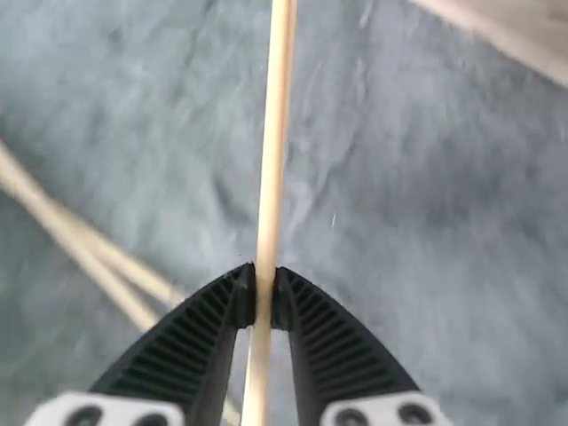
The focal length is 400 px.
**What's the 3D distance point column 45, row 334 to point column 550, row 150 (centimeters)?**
25 cm

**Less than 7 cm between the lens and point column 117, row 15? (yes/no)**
no

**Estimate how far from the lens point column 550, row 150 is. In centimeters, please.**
18 cm

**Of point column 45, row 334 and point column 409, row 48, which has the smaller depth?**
point column 409, row 48

